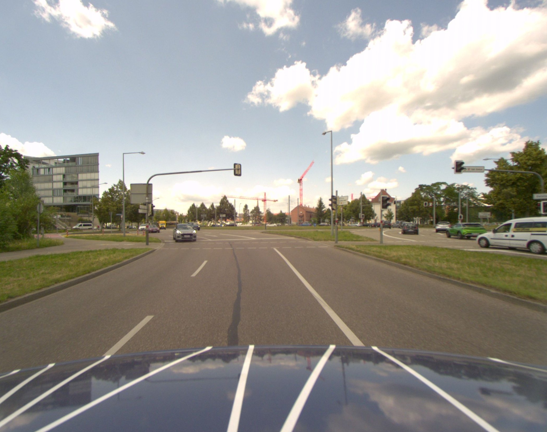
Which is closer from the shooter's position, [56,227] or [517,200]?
[56,227]

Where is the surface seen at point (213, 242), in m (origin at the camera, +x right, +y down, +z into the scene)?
(-5.36, 2.28, 20.37)

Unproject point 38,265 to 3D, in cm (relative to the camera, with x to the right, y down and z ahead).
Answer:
(-941, 196, 861)

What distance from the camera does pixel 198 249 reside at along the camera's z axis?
49.4 feet

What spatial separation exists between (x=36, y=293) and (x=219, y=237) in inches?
789

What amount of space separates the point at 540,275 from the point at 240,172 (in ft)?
53.3

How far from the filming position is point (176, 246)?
57.5 ft

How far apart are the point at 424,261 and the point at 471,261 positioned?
1.62m

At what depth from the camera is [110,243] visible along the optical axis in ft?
61.0

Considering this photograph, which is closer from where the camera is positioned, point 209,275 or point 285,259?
point 209,275

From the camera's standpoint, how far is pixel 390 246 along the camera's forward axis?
1605 centimetres

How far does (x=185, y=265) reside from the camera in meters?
9.48

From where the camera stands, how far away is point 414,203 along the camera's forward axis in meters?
73.8

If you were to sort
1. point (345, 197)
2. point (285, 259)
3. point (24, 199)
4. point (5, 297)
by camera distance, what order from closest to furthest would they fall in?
point (5, 297), point (285, 259), point (24, 199), point (345, 197)

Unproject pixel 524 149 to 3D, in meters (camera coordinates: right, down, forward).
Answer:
(28.68, -7.60, 30.98)

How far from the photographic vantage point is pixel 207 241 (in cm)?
2128

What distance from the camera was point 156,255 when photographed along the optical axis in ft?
41.5

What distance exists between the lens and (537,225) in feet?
39.9

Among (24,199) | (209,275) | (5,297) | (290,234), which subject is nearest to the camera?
(5,297)

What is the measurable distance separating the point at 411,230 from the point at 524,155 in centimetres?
1359

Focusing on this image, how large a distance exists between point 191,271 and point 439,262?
8.56 meters

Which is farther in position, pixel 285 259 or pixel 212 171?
pixel 212 171

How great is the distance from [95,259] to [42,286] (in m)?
5.00
